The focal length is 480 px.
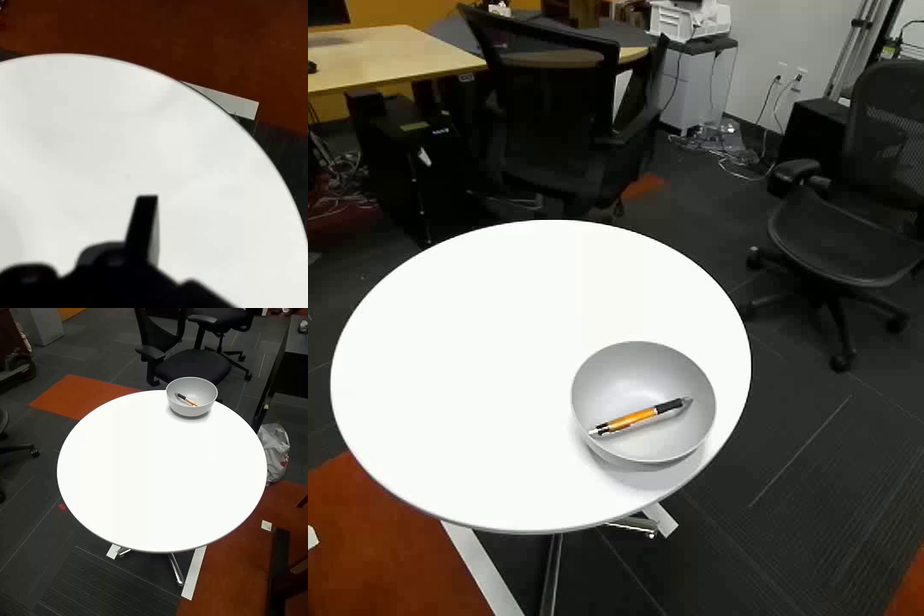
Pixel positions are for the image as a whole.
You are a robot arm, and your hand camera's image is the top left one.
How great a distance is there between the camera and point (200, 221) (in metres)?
0.59

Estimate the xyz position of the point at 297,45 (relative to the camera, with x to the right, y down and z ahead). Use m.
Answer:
(0.390, -0.295, 1.268)

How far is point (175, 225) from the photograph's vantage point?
597mm

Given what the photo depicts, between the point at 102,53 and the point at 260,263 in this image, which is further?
the point at 102,53

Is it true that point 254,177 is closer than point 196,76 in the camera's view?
Yes

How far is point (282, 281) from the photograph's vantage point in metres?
0.59

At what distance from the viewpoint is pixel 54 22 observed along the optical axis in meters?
1.35

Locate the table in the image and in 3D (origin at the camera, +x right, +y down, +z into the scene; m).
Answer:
(62, 132), at (-0.111, -0.026, 0.594)

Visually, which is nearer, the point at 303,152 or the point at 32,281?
the point at 32,281

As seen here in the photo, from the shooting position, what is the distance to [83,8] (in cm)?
132.7

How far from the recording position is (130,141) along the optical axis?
584 mm

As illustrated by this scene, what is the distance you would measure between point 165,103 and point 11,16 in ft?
3.10

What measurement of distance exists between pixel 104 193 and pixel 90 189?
0.02 meters

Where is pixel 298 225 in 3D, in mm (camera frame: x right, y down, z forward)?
(180, 89, 576)

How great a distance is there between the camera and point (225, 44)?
4.244ft

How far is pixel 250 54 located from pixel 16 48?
0.65 m

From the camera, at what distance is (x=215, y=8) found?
1.28 metres

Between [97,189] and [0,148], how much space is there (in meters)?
0.13
